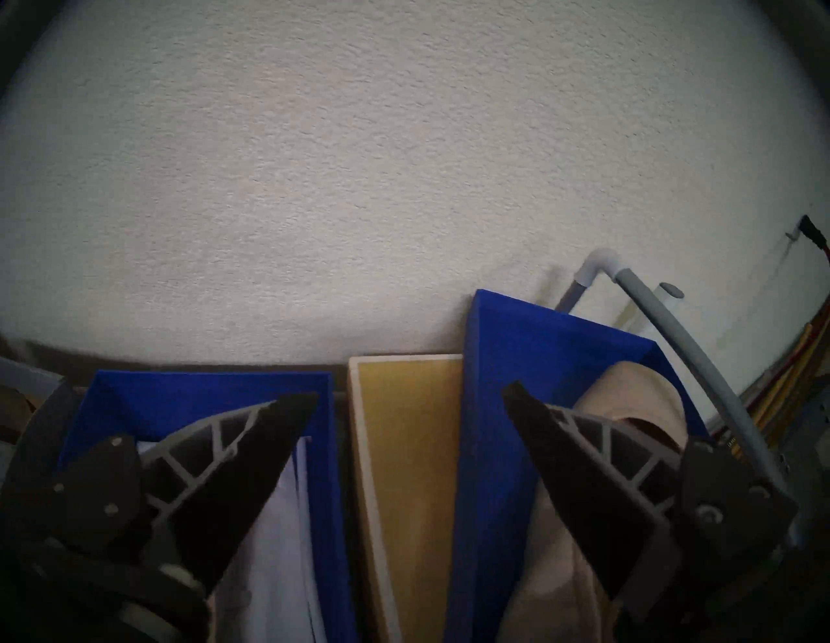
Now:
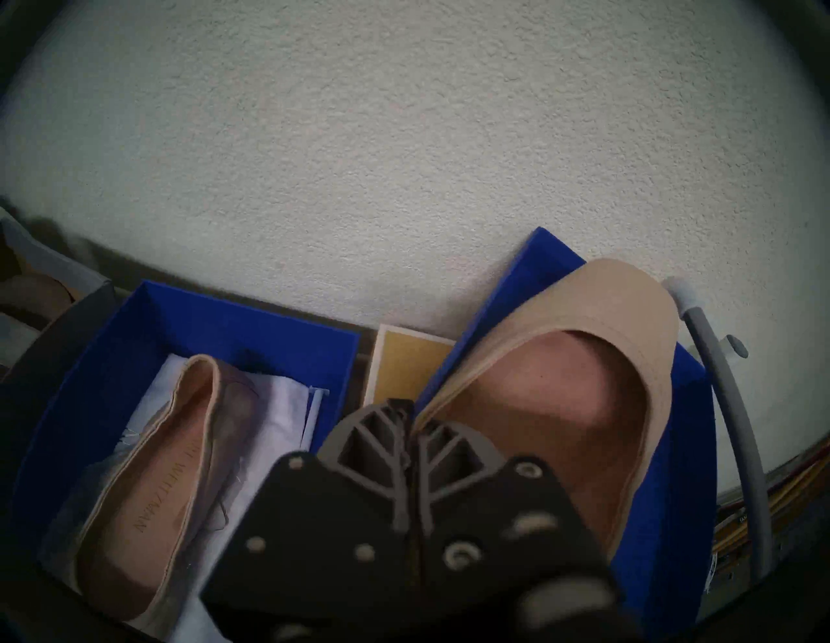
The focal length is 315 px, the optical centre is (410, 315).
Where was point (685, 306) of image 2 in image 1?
[615, 271]
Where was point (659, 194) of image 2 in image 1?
[570, 178]
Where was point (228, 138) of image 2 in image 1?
[157, 207]
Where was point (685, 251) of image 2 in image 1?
[603, 221]
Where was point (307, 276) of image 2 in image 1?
[262, 327]
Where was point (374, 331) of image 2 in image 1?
[343, 365]
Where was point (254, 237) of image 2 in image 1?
[199, 301]
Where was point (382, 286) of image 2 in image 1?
[339, 319]
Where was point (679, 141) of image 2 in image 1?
[578, 127]
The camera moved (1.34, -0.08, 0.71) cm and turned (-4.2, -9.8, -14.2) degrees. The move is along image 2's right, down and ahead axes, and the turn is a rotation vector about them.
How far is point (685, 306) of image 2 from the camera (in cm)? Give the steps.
Match in image 1: (615, 271)
Lens distortion: too large to triangulate
Depth by eye ≈ 17.2 cm
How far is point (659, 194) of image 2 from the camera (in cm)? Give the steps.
Match in image 1: (570, 178)
Lens distortion: too large to triangulate
Depth by eye ≈ 18.2 cm
